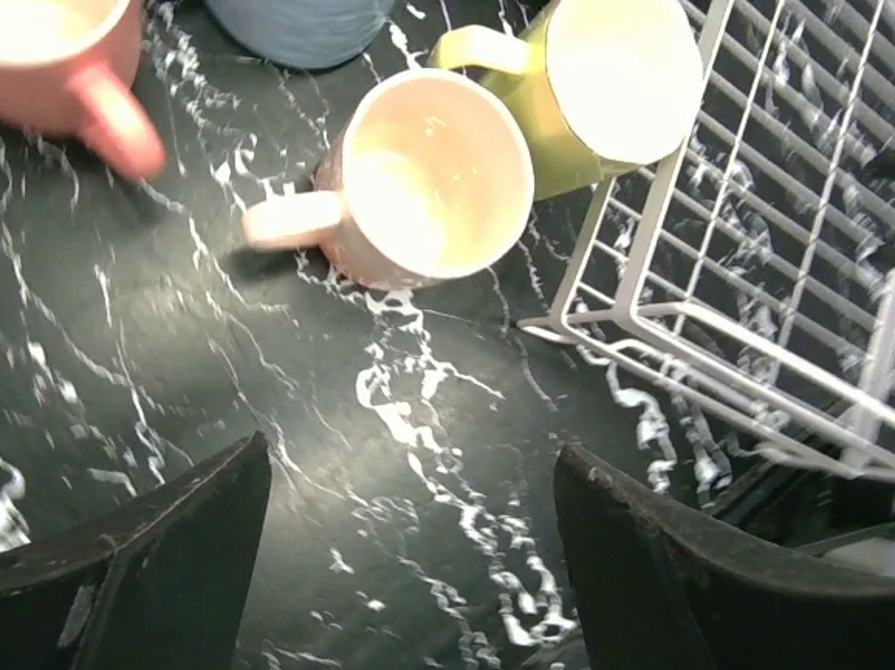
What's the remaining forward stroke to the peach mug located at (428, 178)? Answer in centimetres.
~18.4 centimetres
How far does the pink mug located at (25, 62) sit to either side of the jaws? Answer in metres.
left 0.122 metres
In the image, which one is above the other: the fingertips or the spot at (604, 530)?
the fingertips
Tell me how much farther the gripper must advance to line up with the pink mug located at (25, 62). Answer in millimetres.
~114 millimetres
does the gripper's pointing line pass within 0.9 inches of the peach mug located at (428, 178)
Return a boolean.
false
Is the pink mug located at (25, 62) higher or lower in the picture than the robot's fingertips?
higher
